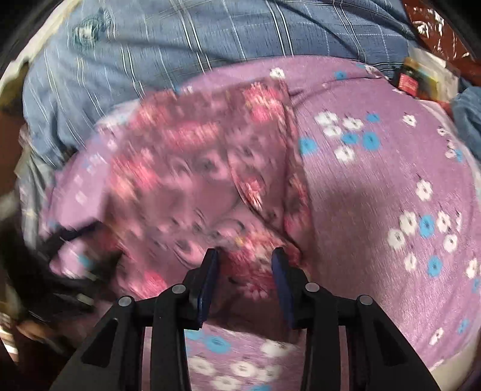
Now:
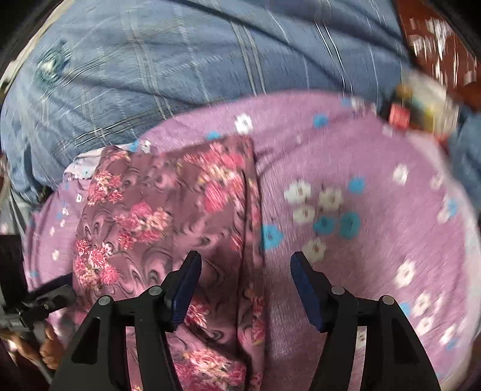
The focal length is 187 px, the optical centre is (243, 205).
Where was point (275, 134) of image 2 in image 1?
[304, 81]
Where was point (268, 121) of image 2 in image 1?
[297, 73]
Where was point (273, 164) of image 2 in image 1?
[305, 100]
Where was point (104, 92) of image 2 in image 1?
[147, 49]
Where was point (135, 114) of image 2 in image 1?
[176, 67]
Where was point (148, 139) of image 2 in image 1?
[190, 84]
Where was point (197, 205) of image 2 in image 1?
[244, 118]
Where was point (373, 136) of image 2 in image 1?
[385, 91]
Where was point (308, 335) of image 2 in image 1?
[348, 224]
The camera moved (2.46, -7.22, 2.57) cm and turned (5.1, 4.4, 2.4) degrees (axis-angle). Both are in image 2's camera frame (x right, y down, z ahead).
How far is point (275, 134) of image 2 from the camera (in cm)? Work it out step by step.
In image 1: (304, 81)
Lens distortion: too large to triangulate
Depth by eye: about 19.6 cm
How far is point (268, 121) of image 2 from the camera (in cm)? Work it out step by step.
In image 1: (297, 73)
Lens distortion: too large to triangulate
Depth by eye: about 20.4 cm
